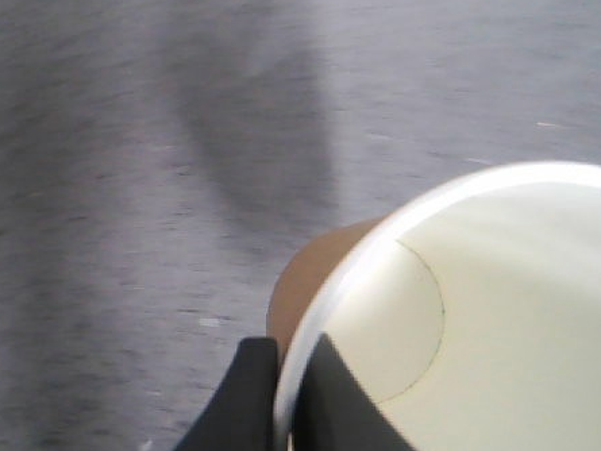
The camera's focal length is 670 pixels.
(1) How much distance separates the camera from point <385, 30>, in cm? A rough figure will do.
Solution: around 33 cm
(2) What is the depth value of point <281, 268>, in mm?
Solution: around 296 mm
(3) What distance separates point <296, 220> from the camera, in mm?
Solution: around 302 mm
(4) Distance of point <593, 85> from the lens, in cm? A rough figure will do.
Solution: around 35 cm
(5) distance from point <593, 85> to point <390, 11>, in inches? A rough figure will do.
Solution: around 4 in
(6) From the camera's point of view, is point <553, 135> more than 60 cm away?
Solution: nope
